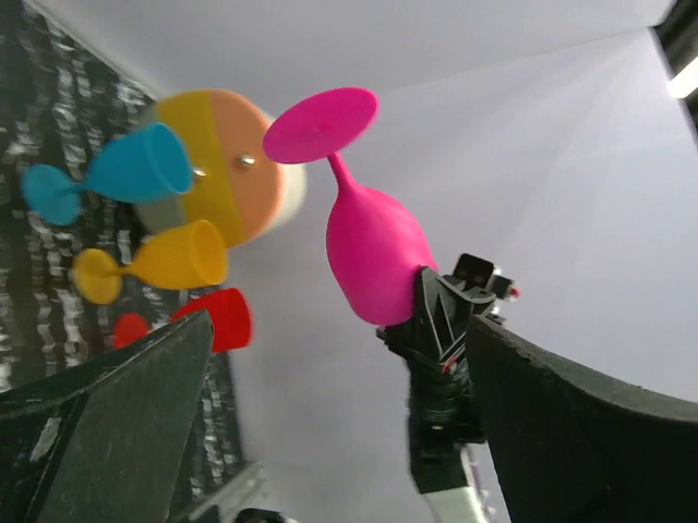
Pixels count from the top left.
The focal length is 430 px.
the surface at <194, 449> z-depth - 69.7 cm
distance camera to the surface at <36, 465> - 6.5 cm
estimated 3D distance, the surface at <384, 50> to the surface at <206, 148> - 43.0 cm
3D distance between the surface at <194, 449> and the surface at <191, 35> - 68.6 cm
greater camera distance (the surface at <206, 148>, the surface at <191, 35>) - the surface at <191, 35>
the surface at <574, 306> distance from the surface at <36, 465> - 85.3 cm
